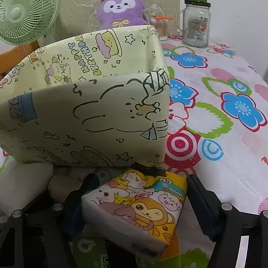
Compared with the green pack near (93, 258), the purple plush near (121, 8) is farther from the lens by 0.240 m.
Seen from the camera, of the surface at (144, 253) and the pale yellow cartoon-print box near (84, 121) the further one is the pale yellow cartoon-print box near (84, 121).
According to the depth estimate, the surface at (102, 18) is 0.341 m from the camera.
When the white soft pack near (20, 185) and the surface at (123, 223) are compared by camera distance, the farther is the white soft pack near (20, 185).
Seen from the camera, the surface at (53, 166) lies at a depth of 0.156 m.
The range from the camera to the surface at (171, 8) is 0.366 m.
